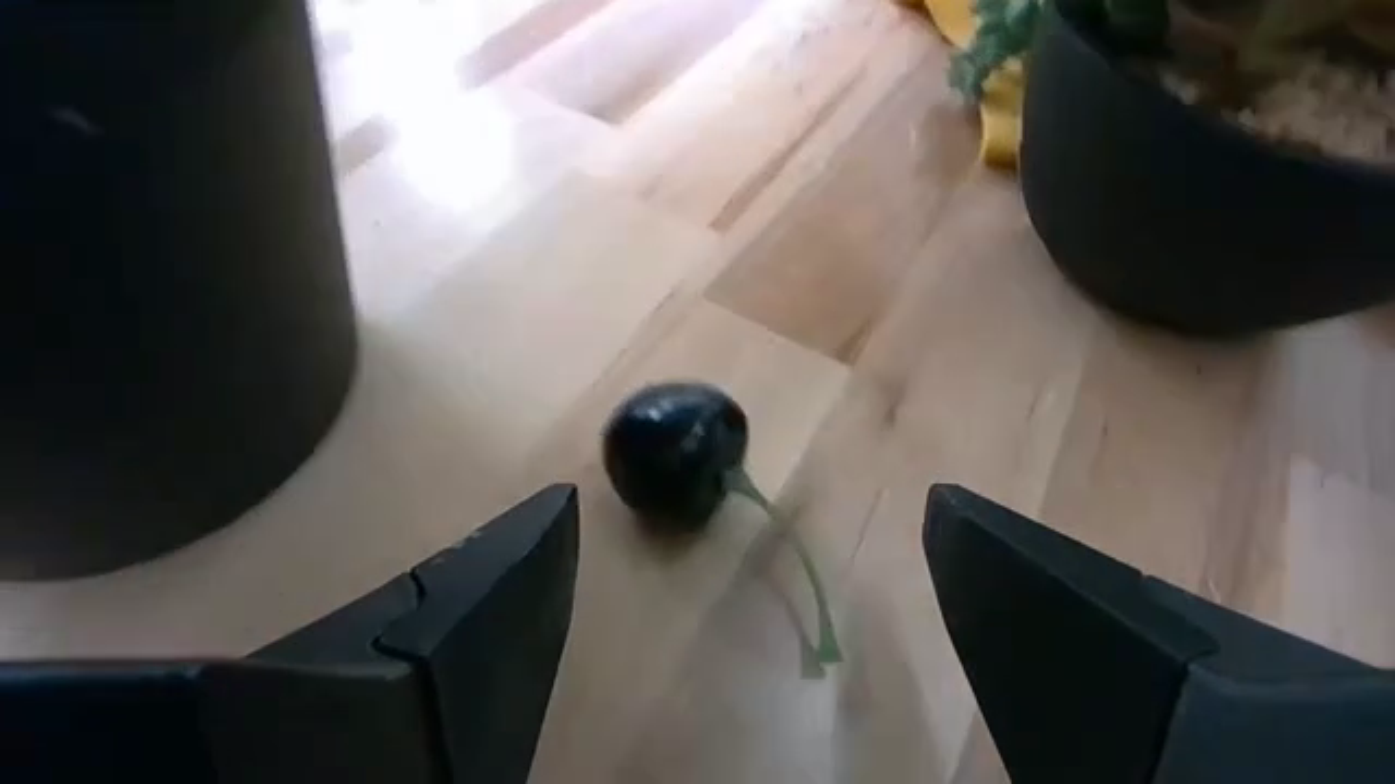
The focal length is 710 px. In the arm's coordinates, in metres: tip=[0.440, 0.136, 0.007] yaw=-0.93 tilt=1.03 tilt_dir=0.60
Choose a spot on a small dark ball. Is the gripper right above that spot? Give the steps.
Small dark ball: at (676, 432)
Where the gripper would land: (753, 568)
Gap right in the picture ≈ -0.015 m
Gap up in the picture ≈ 0.015 m
Picture right, in the arm's axes = (cos(yaw), sin(yaw)) = (cos(-0.93), sin(-0.93)) = (0.598, -0.802)
Picture up, in the arm's axes = (-sin(yaw), cos(yaw)) = (0.802, 0.598)
Move = gap right × picture right + gap up × picture up = -0.015 × (0.598, -0.802) + 0.015 × (0.802, 0.598) = (0.003, 0.021) m
Goal = tip + move = (0.440, 0.136) + (0.003, 0.021) = (0.443, 0.157) m
Length of the move = √(0.003² + 0.021²) = 0.021 m
Lined up (within 0.02 m)? 0.021 ≥ 0.02, so no
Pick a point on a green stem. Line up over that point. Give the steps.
Green stem: at (737, 480)
Where the gripper would land: (753, 568)
Gap right in the picture ≈ -0.004 m
Gap up in the picture ≈ 0.015 m
Picture right, in the arm's axes = (cos(yaw), sin(yaw)) = (cos(-0.93), sin(-0.93)) = (0.598, -0.802)
Picture up, in the arm's axes = (-sin(yaw), cos(yaw)) = (0.802, 0.598)
Move = gap right × picture right + gap up × picture up = -0.004 × (0.598, -0.802) + 0.015 × (0.802, 0.598) = (0.010, 0.012) m
Goal = tip + move = (0.440, 0.136) + (0.010, 0.012) = (0.450, 0.148) m
Length of the move = √(0.010² + 0.012²) = 0.016 m
Lined up already (within 0.02 m)? 0.016 < 0.02, so yes
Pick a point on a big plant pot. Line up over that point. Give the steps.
Big plant pot: at (1223, 231)
Where the gripper would land: (753, 568)
Gap right in the picture ≈ 0.088 m
Gap up in the picture ≈ 0.054 m
Picture right, in the arm's axes = (cos(yaw), sin(yaw)) = (cos(-0.93), sin(-0.93)) = (0.598, -0.802)
Picture up, in the arm's axes = (-sin(yaw), cos(yaw)) = (0.802, 0.598)
Move = gap right × picture right + gap up × picture up = 0.088 × (0.598, -0.802) + 0.054 × (0.802, 0.598) = (0.096, -0.038) m
Goal = tip + move = (0.440, 0.136) + (0.096, -0.038) = (0.536, 0.098) m
Length of the move = √(0.096² + (-0.038)²) = 0.103 m
Lined up already (within 0.02 m)? 0.103 ≥ 0.02, so no
